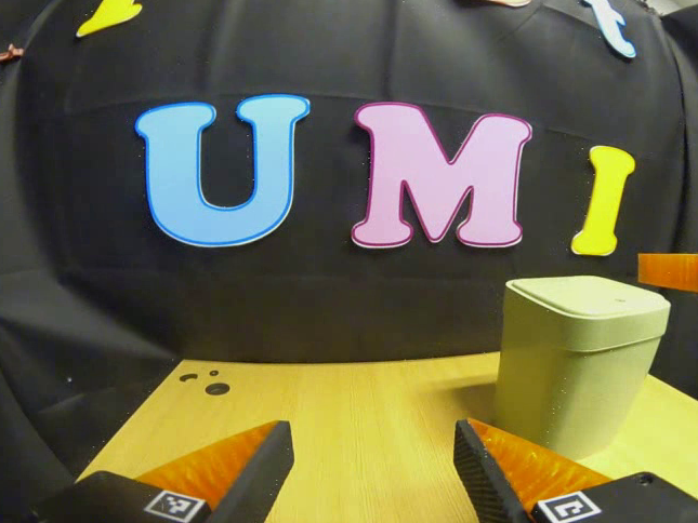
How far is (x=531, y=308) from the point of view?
393mm

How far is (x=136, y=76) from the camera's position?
0.506 metres

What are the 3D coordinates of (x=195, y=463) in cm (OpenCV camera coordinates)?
(-6.0, 8.5, 10.0)

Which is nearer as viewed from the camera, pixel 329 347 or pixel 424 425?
pixel 424 425

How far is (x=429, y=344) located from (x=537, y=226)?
0.388 metres

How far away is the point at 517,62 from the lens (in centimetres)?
56.7

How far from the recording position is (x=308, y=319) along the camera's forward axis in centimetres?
71.4

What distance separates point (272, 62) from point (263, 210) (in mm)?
328

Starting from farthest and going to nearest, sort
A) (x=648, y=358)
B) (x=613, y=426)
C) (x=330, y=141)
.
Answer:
(x=330, y=141) > (x=613, y=426) > (x=648, y=358)

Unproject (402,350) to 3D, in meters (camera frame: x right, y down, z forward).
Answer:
(0.119, 0.229, 0.754)

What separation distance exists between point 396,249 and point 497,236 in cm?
21.6

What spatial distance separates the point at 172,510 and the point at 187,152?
641 mm

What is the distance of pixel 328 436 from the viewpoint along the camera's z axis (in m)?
0.518

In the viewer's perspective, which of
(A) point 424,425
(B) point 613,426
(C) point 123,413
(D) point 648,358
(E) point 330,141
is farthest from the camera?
(C) point 123,413

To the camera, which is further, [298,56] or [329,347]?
[329,347]

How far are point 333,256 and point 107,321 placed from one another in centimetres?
56.5

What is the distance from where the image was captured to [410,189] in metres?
0.633

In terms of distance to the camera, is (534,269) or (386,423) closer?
(386,423)

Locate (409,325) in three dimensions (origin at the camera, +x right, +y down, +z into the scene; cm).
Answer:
(13.1, 15.9, 73.2)

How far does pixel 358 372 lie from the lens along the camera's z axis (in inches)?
29.65

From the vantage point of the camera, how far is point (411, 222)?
652 millimetres

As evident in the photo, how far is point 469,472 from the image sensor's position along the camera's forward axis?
11.2 centimetres

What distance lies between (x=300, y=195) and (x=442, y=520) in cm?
63.1
